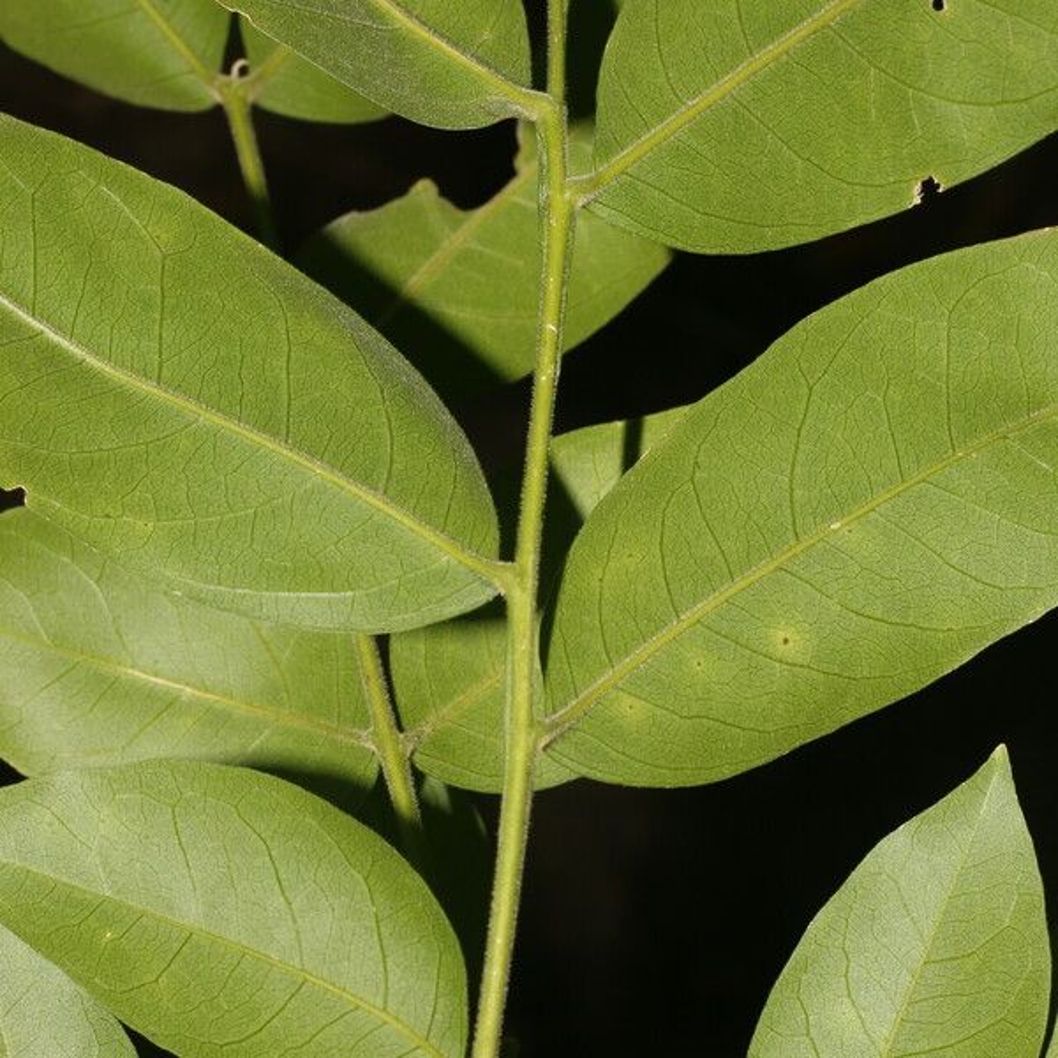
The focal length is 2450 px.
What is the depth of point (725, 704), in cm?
19.5
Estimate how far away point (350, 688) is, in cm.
22.2
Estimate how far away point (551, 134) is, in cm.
19.6
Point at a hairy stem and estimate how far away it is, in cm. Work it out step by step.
Position in the image: (526, 547)
Opposite edges: (491, 1050), (561, 0)
Apparent span = sqrt((561 - 491)**2 + (1050 - 0)**2) = 1052 px
True span ~ 8.5 cm
Distance from the camera = focal length * true span / apparent span = 2450 * 8.5 / 1052 = 19.8 cm
